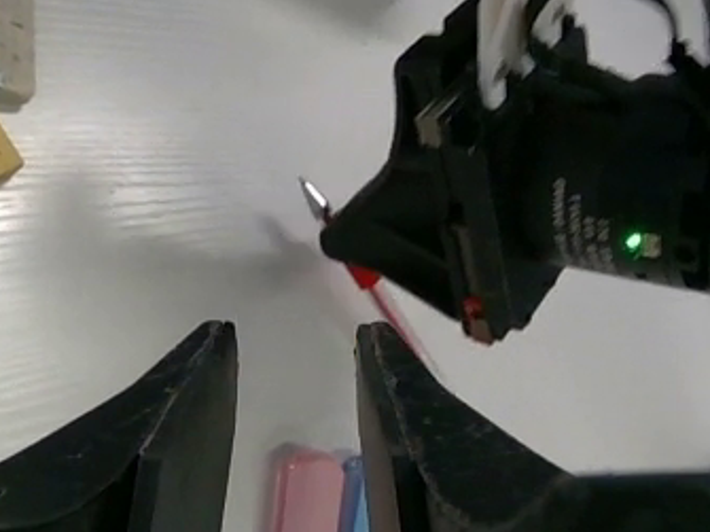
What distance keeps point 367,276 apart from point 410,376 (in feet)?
0.764

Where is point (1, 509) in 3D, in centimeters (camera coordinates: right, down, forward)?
(-2.8, 1.9, 6.5)

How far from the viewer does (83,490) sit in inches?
2.88

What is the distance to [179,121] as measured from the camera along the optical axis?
32.7cm

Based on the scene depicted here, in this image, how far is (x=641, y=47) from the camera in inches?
23.89

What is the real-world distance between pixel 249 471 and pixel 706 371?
354 millimetres

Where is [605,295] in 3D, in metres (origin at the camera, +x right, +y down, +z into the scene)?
(0.145, 0.017, 0.488)

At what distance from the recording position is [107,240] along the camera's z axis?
0.293 meters

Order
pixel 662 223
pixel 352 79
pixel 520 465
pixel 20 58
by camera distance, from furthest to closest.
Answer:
pixel 352 79 → pixel 20 58 → pixel 662 223 → pixel 520 465

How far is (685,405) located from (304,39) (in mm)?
320

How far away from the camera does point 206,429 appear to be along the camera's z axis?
11.1 centimetres

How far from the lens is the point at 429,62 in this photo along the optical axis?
230 mm

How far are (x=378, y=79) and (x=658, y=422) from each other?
25.7 centimetres

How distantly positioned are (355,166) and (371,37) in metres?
0.078

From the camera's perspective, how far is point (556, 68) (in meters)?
0.237

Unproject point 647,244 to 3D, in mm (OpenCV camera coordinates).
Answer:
(76, -6, 219)

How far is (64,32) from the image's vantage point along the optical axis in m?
0.304

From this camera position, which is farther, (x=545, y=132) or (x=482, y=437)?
(x=545, y=132)

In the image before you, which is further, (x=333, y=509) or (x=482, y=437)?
(x=333, y=509)

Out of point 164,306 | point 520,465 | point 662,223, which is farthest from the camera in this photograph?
point 164,306

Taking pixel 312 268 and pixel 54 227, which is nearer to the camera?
pixel 54 227

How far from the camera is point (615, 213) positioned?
0.221m
